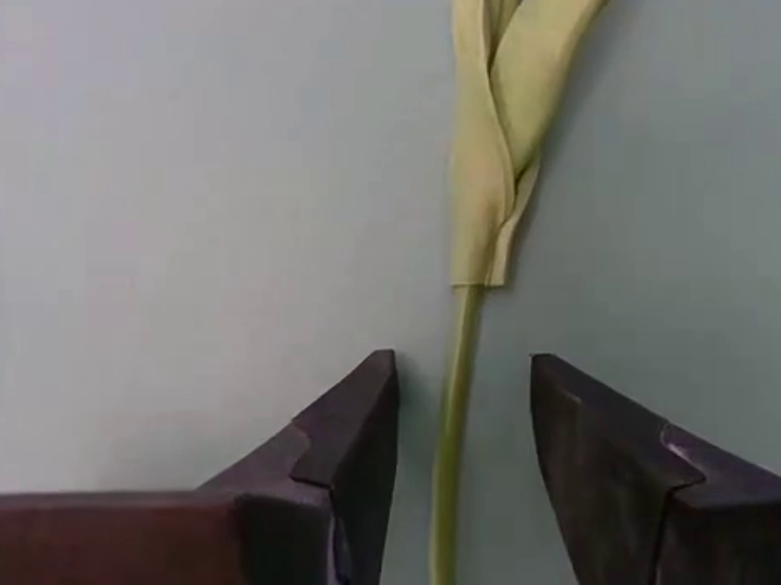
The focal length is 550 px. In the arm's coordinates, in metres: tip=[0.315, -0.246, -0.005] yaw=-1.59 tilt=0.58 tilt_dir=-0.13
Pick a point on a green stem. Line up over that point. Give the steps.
Green stem: at (469, 293)
Where the gripper would land: (464, 382)
Error right in the image ≈ 0.001 m
Error up in the image ≈ 0.017 m
Image right, in the arm's axes = (cos(yaw), sin(yaw)) = (cos(-1.59), sin(-1.59)) = (-0.019, -1.000)
Image up, in the arm's axes = (-sin(yaw), cos(yaw)) = (1.000, -0.019)
Move = error right × image right + error up × image up = 0.001 × (-0.019, -1.000) + 0.017 × (1.000, -0.019) = (0.017, -0.001) m
Goal = tip + move = (0.315, -0.246) + (0.017, -0.001) = (0.332, -0.247) m
Length of the move = √(0.017² + (-0.001)²) = 0.017 m
Lined up to begin with (within 0.02 m)? 0.017 < 0.02, so yes
